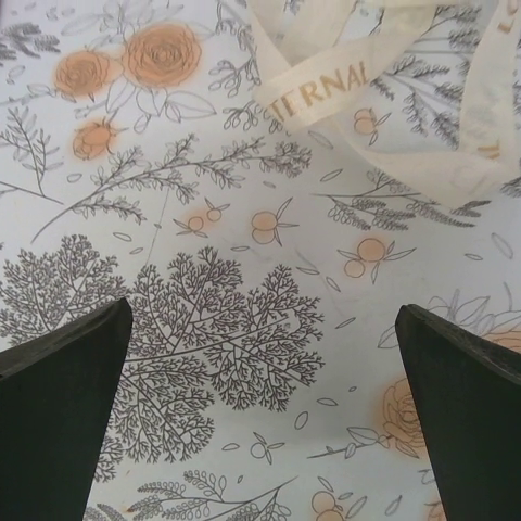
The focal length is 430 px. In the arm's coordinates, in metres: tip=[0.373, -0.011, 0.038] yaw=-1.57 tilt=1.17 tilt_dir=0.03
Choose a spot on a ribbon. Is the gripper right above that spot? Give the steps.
Ribbon: at (350, 76)
Going straight down, the gripper lands at: (267, 325)
Offset right in the image ≈ 0.036 m
Offset up in the image ≈ 0.097 m
Image right, in the arm's axes = (cos(yaw), sin(yaw)) = (cos(-1.57), sin(-1.57)) = (0.001, -1.000)
Image up, in the arm's axes = (-sin(yaw), cos(yaw)) = (1.000, 0.001)
Move = offset right * image right + offset up * image up = 0.036 * (0.001, -1.000) + 0.097 * (1.000, 0.001) = (0.097, -0.036) m
New position = tip + move = (0.373, -0.011) + (0.097, -0.036) = (0.470, -0.047) m
Distance to move = sqrt(0.097^2 + (-0.036)^2) = 0.103 m
Lined up (within 0.02 m)? 0.103 >= 0.02, so no
